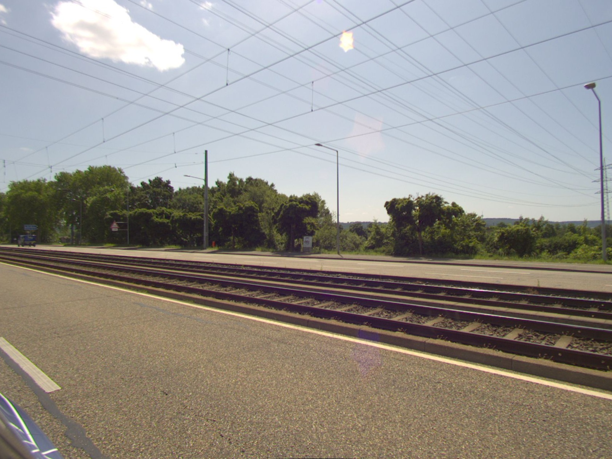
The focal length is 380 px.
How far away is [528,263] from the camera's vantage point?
2049cm

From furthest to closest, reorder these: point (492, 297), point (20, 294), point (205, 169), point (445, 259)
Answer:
point (205, 169), point (445, 259), point (20, 294), point (492, 297)

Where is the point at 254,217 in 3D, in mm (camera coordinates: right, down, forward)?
(-5403, -1260, 40269)

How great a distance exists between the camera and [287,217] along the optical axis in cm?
3398

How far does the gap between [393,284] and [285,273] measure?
5.25 meters

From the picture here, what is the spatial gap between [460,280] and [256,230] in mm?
30442

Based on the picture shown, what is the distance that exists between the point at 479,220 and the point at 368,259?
11.5 metres

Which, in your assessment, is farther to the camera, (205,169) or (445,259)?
(205,169)

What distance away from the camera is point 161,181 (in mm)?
74908

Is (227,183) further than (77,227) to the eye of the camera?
No

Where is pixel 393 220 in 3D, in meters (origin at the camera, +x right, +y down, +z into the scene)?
(6.75, -0.71, 29.27)

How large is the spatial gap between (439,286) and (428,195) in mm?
16170

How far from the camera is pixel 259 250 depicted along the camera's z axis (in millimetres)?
38357

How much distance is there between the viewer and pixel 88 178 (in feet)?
267

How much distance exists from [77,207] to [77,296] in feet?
265

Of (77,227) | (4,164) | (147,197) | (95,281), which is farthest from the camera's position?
(77,227)

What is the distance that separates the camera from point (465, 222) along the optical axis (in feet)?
91.2

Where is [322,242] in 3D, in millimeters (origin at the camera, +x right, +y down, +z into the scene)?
(1840, 1323, 40735)

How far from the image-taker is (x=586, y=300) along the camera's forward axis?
7972mm

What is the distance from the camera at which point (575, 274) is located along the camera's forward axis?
612 inches

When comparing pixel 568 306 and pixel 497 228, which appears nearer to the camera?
pixel 568 306

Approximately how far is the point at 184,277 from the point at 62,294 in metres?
4.89

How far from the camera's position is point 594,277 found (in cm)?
1368
